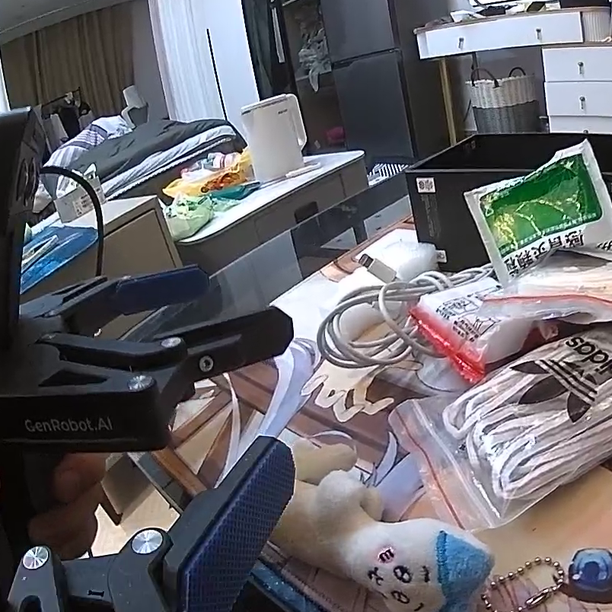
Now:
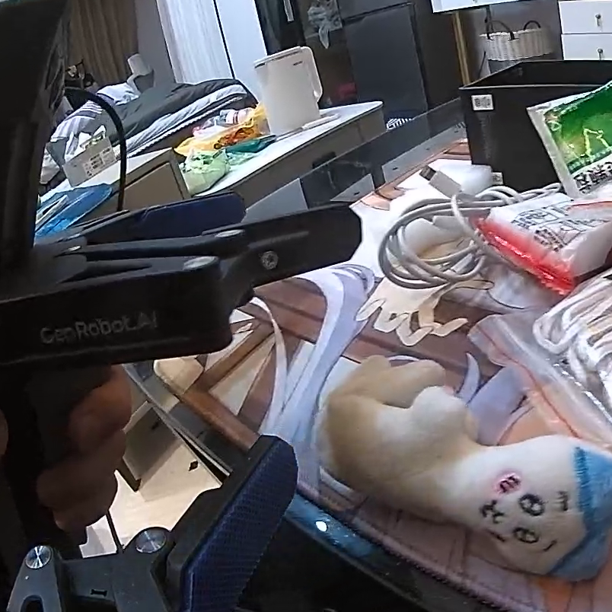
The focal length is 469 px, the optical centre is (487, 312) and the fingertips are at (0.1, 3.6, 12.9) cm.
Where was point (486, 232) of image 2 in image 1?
[415, 318]
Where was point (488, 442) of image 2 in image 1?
[389, 517]
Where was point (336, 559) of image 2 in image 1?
[270, 603]
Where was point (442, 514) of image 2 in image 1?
[344, 573]
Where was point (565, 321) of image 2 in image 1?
[468, 410]
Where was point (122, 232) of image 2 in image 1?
[101, 303]
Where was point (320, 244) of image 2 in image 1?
[252, 346]
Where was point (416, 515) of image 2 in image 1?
[328, 572]
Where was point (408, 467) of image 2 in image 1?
[315, 535]
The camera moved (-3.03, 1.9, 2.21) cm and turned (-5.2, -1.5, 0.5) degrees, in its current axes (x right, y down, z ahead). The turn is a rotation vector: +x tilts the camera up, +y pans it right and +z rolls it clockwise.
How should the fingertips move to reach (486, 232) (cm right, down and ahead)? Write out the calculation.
Same point in image 1: (415, 318)
Lens distortion: small
Corrected for the turn = (415, 318) rotated by (5.2, 1.5, -0.5) degrees = (427, 276)
Shift in x = 427 - 486 = -59 px
Pixels from centre = 427 - 487 = -60 px
Depth = (focal length · move right - pixels from centre · move ahead) / shift = (469 · (-3.03) - (-60) · 2.21) / (-59) = (-1421.07 - (-132.6)) / (-59) = -1288.47 / (-59) = 21.8 cm
Right of the camera = (x - centre x) · depth / focal length = (486 - 487) · 21.8 / 469 = 0.0 cm
Down from the camera = (y - centre y) · depth / focal length = (232 - 312) · 21.8 / 469 = -3.7 cm
Offset = (right, down, depth) - fingertips = (0.0, -3.7, 21.8) - (0.1, 3.6, 12.9) = (-0.1, -7.3, 8.9) cm
If I closed now, would that point be between the fingertips? no
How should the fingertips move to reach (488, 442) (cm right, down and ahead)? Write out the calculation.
Same point in image 1: (389, 517)
Lens distortion: too large to triangulate
Depth ≈ 14.9 cm
Right of the camera = (x - centre x) · depth / focal length = (488 - 487) · 14.9 / 469 = 0.0 cm
Down from the camera = (y - centre y) · depth / focal length = (442 - 312) · 14.9 / 469 = 4.1 cm
Offset = (right, down, depth) - fingertips = (0.0, 4.1, 14.9) - (0.1, 3.6, 12.9) = (-0.1, 0.5, 2.0) cm
If I closed now, would that point be between the fingertips? no
